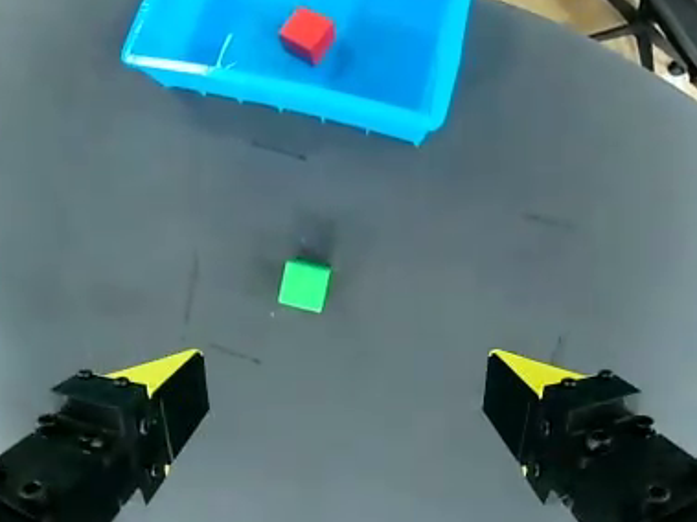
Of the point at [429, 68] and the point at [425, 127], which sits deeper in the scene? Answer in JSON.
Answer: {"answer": "point at [429, 68]"}
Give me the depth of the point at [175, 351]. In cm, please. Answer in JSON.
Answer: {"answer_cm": 29.3}
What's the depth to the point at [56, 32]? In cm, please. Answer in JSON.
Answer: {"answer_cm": 27.1}
